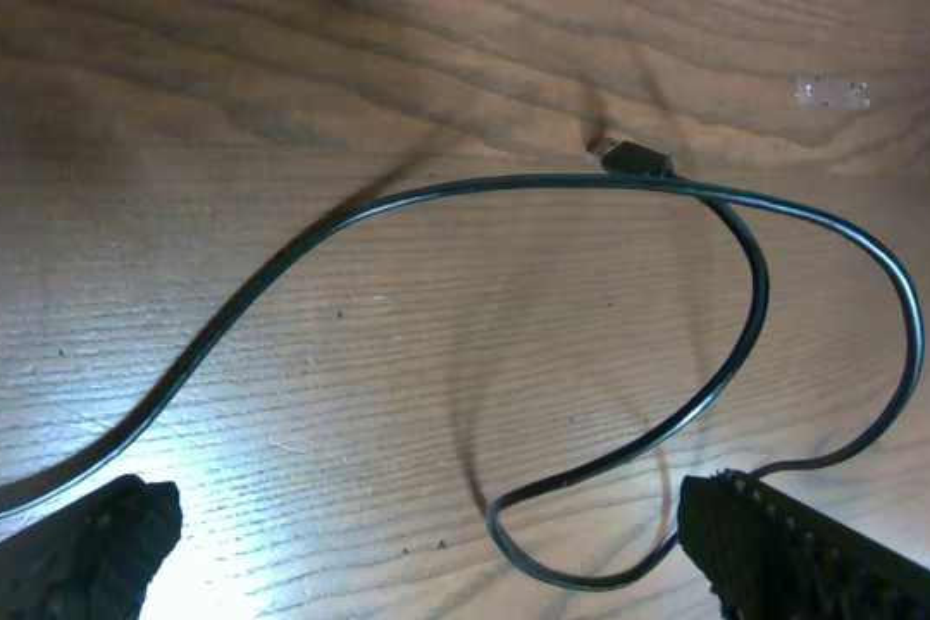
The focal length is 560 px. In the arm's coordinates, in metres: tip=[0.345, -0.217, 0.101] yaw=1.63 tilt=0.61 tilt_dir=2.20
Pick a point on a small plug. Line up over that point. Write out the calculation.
Small plug: pixel (626, 157)
Spot straight below the gripper: (265, 370)
Error right in the image ≈ 0.140 m
Error up in the image ≈ 0.077 m
Image right, in the arm's axes = (cos(yaw), sin(yaw)) = (cos(1.63), sin(1.63)) = (-0.059, 0.998)
Image up, in the arm's axes = (-sin(yaw), cos(yaw)) = (-0.998, -0.059)
Move = error right × image right + error up × image up = 0.140 × (-0.059, 0.998) + 0.077 × (-0.998, -0.059) = (-0.085, 0.135) m
New position = tip + move = (0.345, -0.217) + (-0.085, 0.135) = (0.260, -0.082) m
Distance to move = √((-0.085)² + 0.135²) = 0.160 m
Lined up to begin with (within 0.02 m)? 0.160 ≥ 0.02, so no
